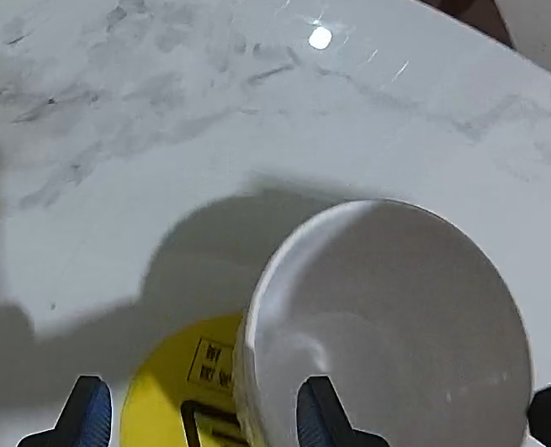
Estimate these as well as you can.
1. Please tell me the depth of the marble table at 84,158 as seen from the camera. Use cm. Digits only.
22
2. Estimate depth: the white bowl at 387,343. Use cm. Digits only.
21
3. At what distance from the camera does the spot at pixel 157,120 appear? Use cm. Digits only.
24
